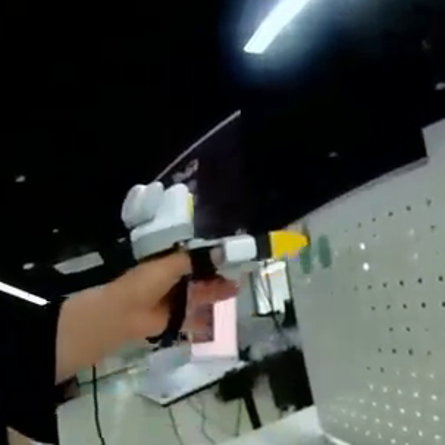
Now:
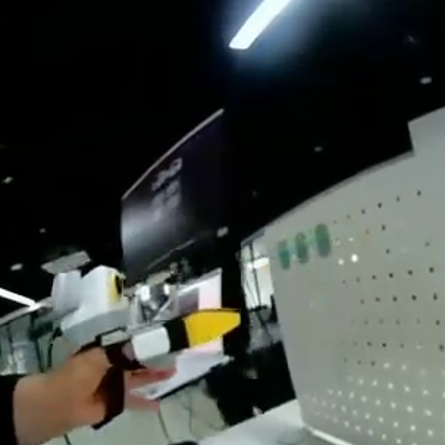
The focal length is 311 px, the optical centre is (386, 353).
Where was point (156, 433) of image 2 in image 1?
[169, 438]
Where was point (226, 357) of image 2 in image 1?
[241, 362]
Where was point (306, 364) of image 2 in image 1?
[326, 371]
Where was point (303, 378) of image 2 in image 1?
[322, 385]
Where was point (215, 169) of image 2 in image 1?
[232, 171]
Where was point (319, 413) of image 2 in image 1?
[338, 421]
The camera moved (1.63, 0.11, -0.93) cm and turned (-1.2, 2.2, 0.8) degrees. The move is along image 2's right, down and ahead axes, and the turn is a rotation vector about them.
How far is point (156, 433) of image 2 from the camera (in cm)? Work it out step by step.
In image 1: (169, 438)
Lens distortion: too large to triangulate
Depth ≈ 225.4 cm
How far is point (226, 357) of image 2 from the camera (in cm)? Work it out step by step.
In image 1: (241, 362)
Lens distortion: too large to triangulate
Depth ≈ 76.4 cm
